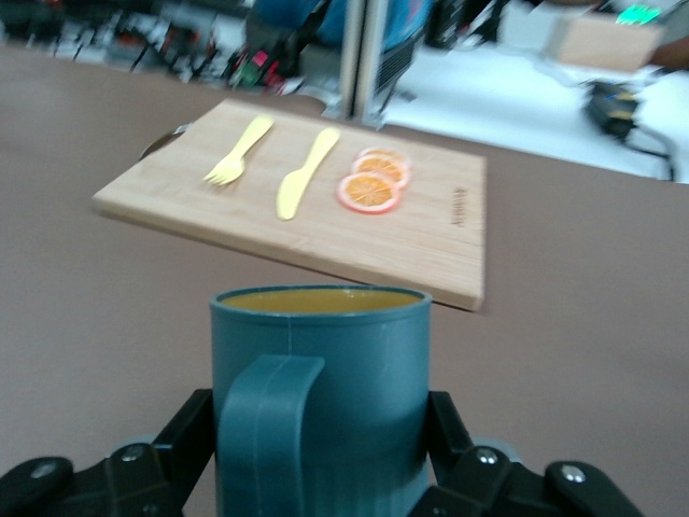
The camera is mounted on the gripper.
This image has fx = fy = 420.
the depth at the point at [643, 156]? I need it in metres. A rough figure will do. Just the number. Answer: 0.61
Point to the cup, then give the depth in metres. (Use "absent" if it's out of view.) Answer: [321, 399], 0.12 m
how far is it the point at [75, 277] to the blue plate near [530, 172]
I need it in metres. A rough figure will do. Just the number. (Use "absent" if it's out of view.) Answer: absent
